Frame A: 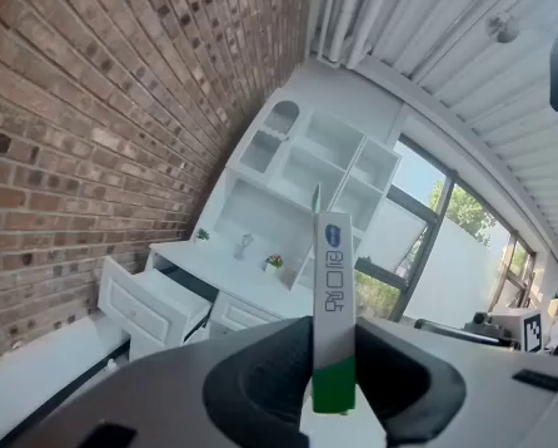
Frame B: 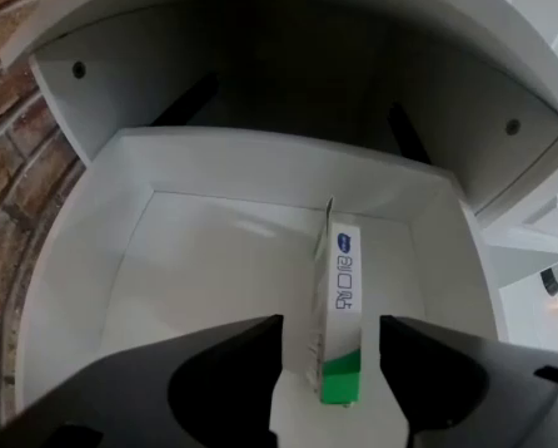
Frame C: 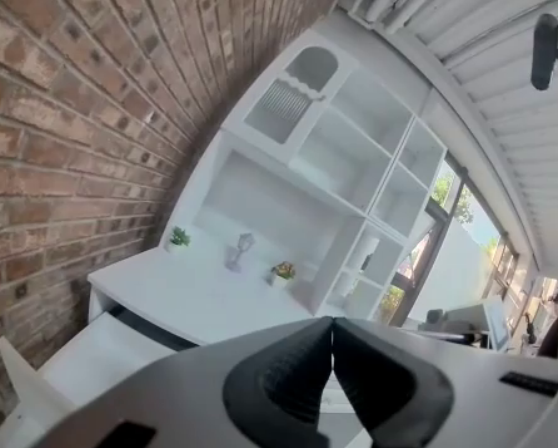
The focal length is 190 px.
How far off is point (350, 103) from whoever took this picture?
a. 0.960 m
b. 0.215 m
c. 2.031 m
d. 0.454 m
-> a
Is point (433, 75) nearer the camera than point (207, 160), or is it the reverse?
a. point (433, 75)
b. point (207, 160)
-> b
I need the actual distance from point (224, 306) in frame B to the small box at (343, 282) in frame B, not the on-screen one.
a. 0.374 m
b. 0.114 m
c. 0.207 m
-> b
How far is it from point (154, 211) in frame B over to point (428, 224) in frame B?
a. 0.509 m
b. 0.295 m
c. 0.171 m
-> b
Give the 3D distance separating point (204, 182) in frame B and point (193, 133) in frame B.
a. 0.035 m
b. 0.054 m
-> b
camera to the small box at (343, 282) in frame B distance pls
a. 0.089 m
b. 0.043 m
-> a
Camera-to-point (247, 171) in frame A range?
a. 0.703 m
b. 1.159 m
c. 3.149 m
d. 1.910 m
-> b
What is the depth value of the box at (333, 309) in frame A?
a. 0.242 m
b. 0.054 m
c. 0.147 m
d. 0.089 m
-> d
